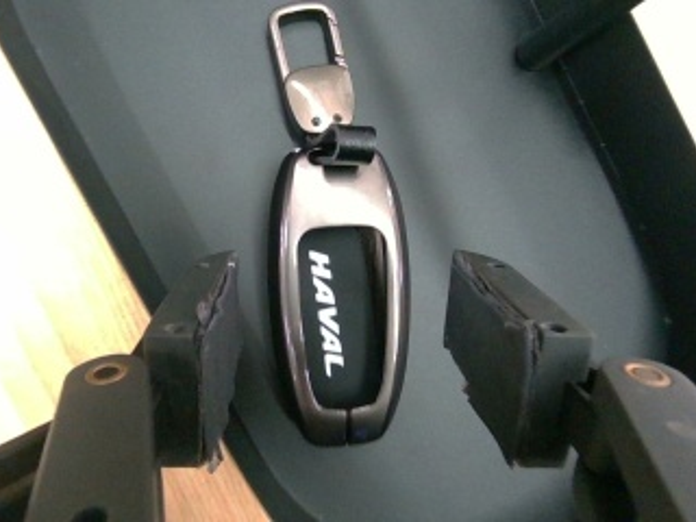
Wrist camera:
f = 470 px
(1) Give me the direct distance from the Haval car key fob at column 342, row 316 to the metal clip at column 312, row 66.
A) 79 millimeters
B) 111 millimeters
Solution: A)
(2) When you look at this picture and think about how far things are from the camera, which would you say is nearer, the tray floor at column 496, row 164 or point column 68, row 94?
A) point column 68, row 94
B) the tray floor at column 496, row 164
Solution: A)
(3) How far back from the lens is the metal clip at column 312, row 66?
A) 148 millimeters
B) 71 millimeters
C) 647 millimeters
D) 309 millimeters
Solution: A)
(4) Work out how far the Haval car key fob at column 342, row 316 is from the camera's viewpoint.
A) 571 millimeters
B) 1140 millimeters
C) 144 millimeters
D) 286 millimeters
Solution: C)
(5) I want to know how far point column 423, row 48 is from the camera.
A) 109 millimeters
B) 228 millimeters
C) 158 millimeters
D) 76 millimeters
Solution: C)
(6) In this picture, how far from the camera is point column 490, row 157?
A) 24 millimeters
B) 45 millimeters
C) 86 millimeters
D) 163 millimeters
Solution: D)
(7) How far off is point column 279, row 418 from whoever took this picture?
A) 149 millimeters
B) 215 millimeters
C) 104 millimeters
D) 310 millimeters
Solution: A)
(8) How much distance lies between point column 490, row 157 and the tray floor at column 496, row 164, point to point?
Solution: 3 millimeters.
